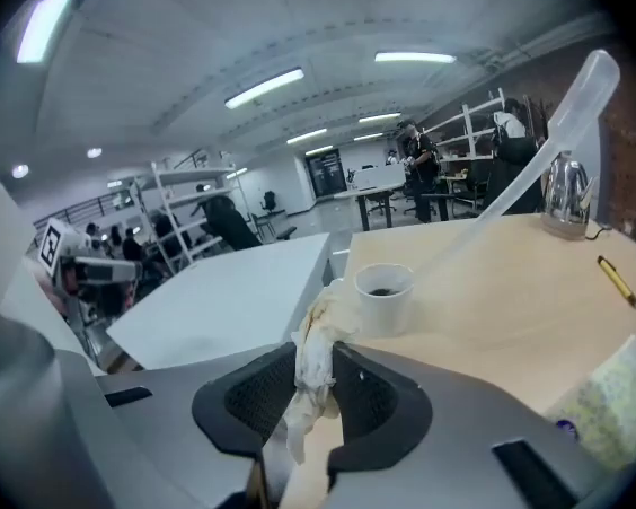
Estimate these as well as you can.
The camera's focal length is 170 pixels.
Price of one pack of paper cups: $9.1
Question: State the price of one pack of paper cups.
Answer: One pack of paper cups costs $9.1.

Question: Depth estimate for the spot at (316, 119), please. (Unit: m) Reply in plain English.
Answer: From where the picture was taken, the spot at (316, 119) is about 3.98 meters away.

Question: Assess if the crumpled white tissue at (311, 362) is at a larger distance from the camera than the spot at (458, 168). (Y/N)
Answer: N

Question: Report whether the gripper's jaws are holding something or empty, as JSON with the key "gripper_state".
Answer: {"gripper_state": "holding something"}

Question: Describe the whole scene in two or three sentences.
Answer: A gripper holds a crumpled, whitish piece of material beside a white cup on a light wood-coloured table, with a shiny metal kettle further back. A white table stands to the left, and behind it is a large room with shelves, office chairs and several people. Bright strip lights run across the ceiling.

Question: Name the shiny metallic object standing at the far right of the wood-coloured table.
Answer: It is a metal kettle.

